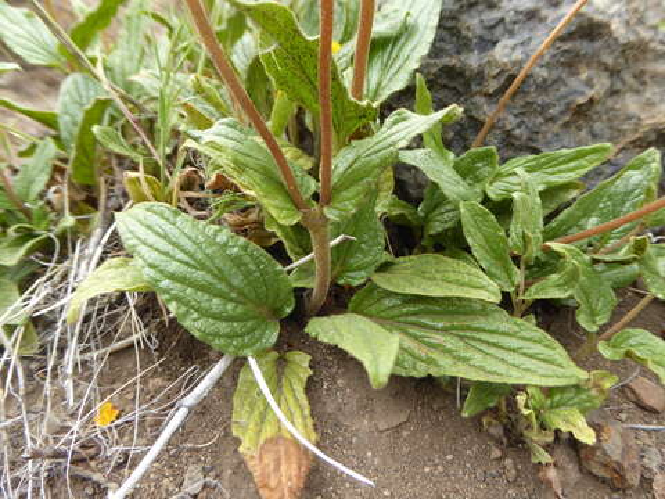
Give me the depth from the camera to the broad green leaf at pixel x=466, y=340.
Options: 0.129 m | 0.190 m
0.190 m
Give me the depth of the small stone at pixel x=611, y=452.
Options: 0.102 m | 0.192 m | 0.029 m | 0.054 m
0.192 m
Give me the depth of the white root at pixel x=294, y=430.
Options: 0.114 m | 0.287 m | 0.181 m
0.181 m
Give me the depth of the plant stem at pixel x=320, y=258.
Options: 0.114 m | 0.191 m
0.191 m
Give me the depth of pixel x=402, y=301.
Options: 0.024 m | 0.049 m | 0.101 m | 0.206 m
0.206 m
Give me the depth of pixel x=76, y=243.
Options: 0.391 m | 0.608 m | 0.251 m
0.251 m
